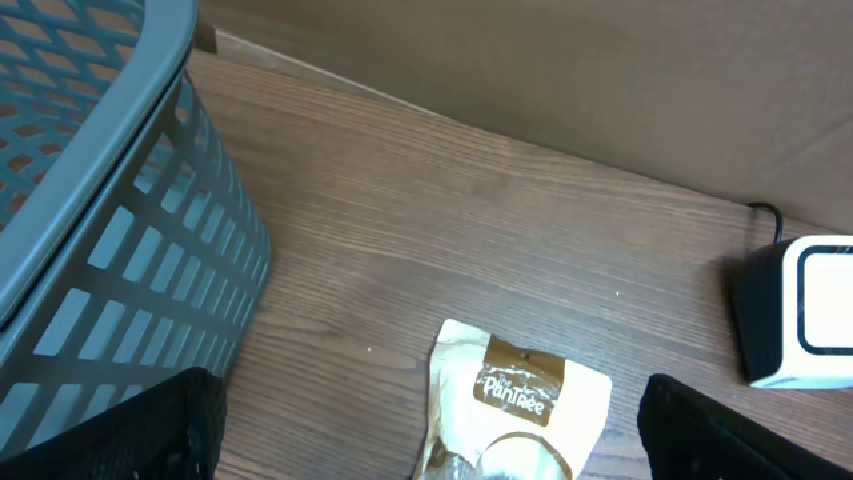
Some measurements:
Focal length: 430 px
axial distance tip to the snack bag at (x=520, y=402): 192 millimetres
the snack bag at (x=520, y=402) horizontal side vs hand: Right
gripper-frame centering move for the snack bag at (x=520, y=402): 77 millimetres to the right, 205 millimetres down
